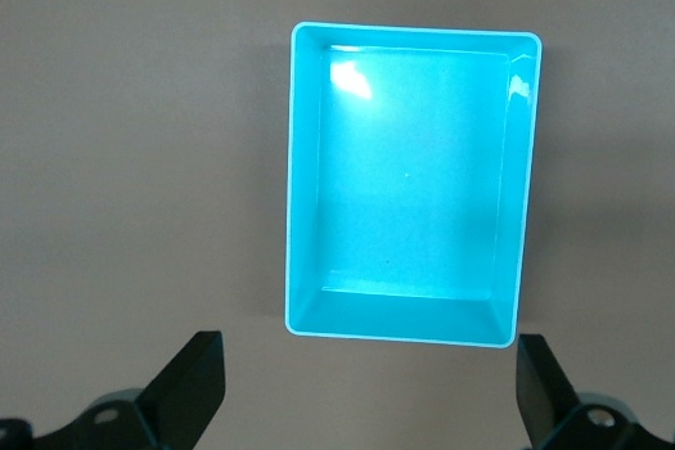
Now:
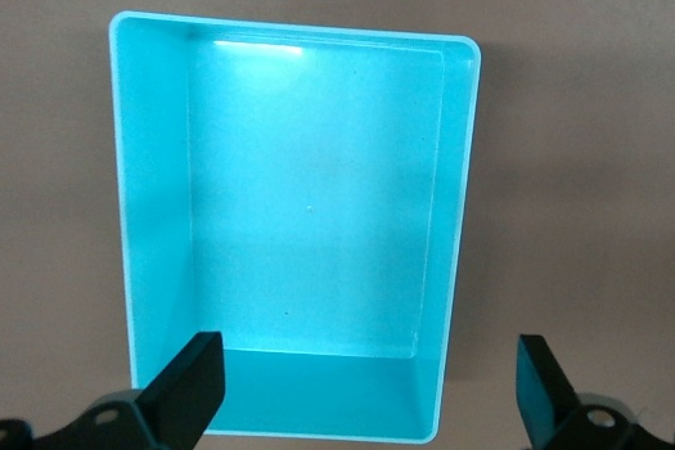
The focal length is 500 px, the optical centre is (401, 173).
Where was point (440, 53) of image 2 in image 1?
[506, 55]
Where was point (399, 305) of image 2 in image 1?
[476, 255]
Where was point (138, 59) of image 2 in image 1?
[302, 57]
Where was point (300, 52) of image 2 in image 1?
[404, 57]
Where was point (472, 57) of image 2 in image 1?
[535, 49]
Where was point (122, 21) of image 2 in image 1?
[300, 29]
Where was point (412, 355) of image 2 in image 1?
[487, 297]
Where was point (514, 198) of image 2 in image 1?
[566, 166]
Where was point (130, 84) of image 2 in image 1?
[298, 73]
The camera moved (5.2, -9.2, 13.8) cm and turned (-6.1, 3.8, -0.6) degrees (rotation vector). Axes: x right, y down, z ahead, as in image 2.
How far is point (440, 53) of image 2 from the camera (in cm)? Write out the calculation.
In image 1: (506, 55)
Lens distortion: small
Corrected for the turn = (506, 55) rotated by (6.1, -3.8, 0.6) degrees = (476, 0)
Disparity in y = 0 - 53 = -53 px
Pixels from centre = 0 - 173 = -173 px
Depth = (focal length · move down - pixels from centre · move ahead) / disparity = (500 · (-9.2) - (-173) · 13.8) / (-53) = (-4600 - (-2387.4)) / (-53) = -2212.6 / (-53) = 41.7 cm
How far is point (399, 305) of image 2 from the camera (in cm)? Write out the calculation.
In image 1: (476, 255)
Lens distortion: small
Corrected for the turn = (476, 255) rotated by (6.1, -3.8, 0.6) degrees = (441, 201)
Disparity in y = 201 - 305 = -104 px
Pixels from centre = 201 - 173 = 28 px
Depth = (focal length · move down - pixels from centre · move ahead) / disparity = (500 · (-9.2) - 28 · 13.8) / (-104) = (-4600 - 386.4) / (-104) = -4986.4 / (-104) = 47.9 cm
